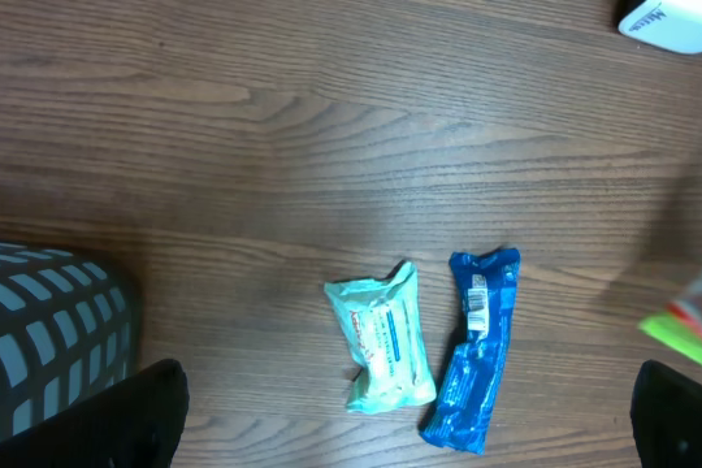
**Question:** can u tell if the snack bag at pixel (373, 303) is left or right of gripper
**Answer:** Left, that's it.

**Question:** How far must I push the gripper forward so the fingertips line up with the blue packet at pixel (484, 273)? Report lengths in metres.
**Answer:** Roughly 0.243 metres.

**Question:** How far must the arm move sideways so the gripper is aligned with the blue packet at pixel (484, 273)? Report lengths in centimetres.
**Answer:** 7.0 centimetres to the right, approximately.

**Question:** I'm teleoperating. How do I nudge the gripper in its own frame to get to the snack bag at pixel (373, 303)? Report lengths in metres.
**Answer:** Move 0.024 metres to the left, 0.127 metres down and 0.211 metres forward.

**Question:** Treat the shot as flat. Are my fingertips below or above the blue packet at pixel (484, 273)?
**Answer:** In the shot, the fingertips are below the blue packet at pixel (484, 273).

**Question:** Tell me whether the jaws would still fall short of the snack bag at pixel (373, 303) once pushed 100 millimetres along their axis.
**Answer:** Yes.

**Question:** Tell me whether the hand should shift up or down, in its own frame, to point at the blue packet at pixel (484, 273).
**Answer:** Go down.

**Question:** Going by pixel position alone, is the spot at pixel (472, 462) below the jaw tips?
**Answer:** Yes.

